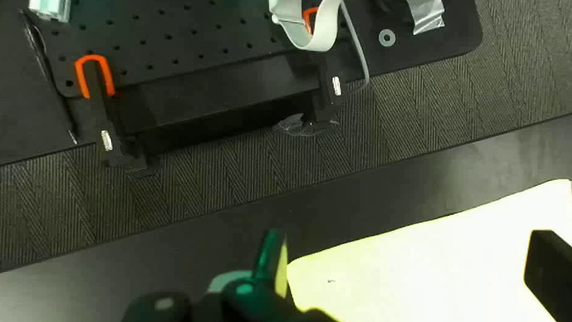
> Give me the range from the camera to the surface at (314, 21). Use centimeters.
49.3
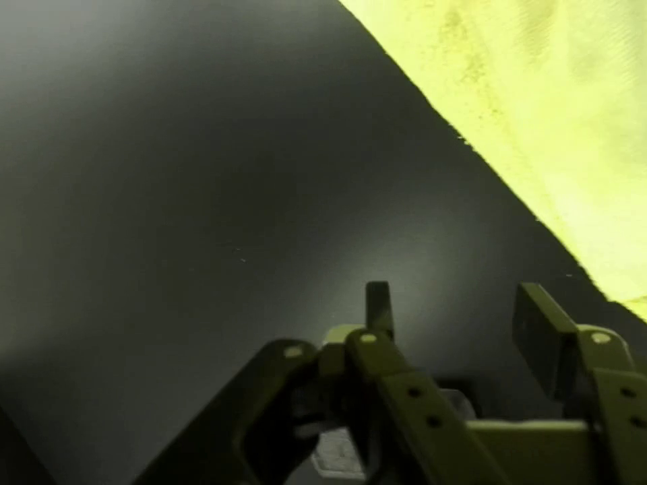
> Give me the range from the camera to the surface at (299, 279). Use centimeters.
36.7
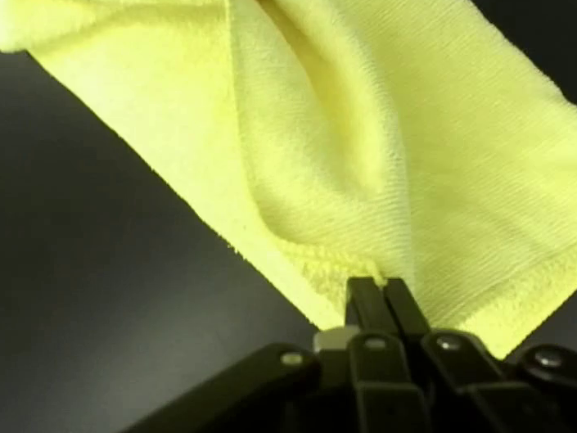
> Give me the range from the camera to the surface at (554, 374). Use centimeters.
11.6
